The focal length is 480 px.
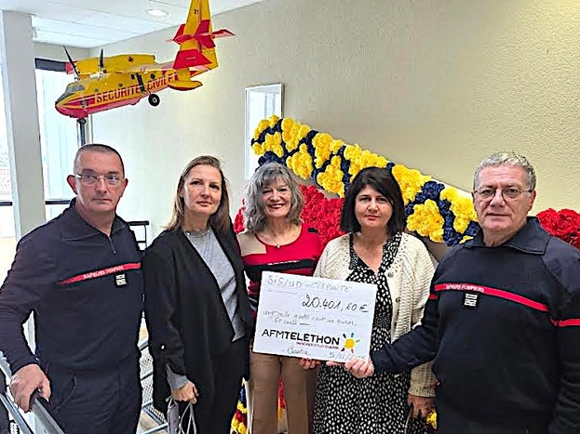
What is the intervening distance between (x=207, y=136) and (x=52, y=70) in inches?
91.0

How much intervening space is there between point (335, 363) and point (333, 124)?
1609 millimetres

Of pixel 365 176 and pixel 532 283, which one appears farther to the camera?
pixel 365 176

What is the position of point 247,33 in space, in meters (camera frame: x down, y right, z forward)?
(-1.32, -0.31, 3.42)

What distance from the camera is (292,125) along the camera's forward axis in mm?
3010

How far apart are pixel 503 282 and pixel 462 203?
33.1 inches

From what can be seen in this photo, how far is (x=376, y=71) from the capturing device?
2558 mm

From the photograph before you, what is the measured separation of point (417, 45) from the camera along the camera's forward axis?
92.7 inches

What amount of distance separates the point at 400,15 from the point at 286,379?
6.09 feet

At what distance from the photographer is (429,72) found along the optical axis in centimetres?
232

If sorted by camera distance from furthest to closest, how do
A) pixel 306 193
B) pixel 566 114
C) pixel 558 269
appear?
pixel 306 193 > pixel 566 114 > pixel 558 269

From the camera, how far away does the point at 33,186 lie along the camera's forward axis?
3799 mm

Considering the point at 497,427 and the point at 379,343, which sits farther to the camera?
the point at 379,343

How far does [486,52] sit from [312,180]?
1248mm

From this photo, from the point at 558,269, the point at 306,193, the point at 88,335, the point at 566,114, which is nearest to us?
the point at 558,269

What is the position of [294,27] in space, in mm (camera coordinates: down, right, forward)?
(-1213, 30, 3035)

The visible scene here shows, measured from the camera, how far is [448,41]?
2230 millimetres

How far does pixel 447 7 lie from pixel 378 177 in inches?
42.5

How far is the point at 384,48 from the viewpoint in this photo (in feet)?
8.24

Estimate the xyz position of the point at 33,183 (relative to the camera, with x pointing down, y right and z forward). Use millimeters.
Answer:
(-265, -2024, 3798)

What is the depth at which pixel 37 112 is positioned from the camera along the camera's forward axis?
3776 millimetres

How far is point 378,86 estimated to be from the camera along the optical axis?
2560mm

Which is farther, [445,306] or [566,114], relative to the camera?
[566,114]
